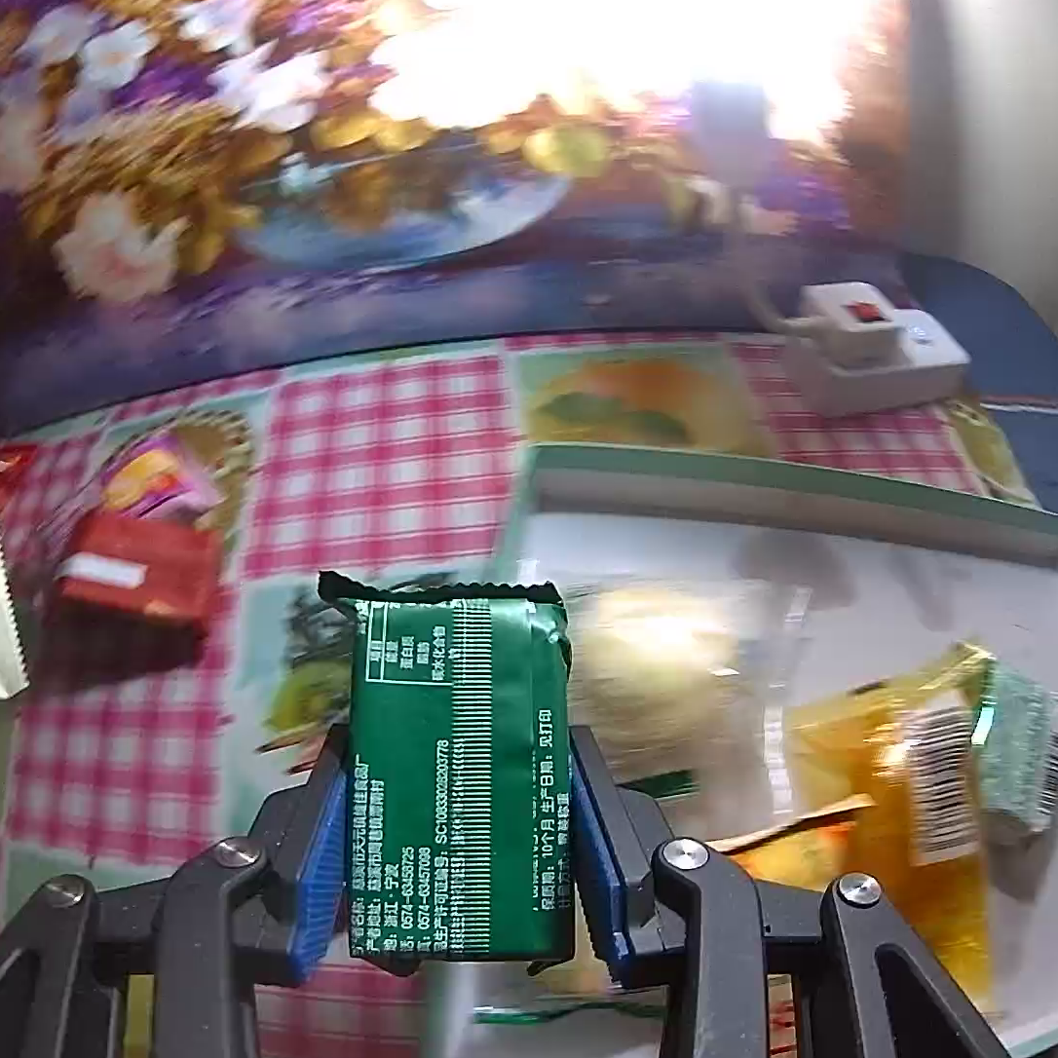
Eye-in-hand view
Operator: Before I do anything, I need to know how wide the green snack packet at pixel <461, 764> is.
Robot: 38 millimetres.
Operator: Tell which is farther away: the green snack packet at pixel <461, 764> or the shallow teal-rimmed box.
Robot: The shallow teal-rimmed box.
